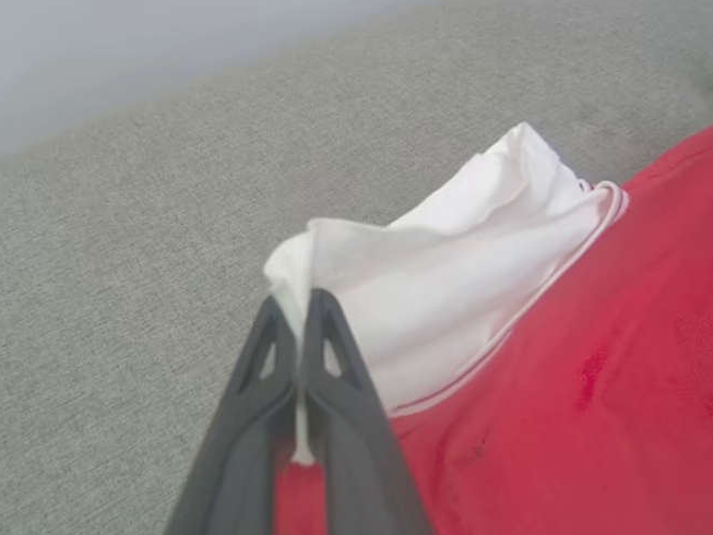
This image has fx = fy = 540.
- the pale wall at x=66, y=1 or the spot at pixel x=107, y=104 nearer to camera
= pale wall at x=66, y=1
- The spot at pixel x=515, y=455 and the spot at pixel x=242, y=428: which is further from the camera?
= spot at pixel x=515, y=455
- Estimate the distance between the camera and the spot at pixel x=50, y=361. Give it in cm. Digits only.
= 23.3
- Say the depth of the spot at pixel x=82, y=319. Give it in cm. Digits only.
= 24.7
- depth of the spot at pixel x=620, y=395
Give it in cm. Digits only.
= 24.5
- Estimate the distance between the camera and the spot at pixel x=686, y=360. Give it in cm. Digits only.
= 25.9
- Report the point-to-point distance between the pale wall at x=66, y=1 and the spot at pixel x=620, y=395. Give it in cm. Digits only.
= 48.8
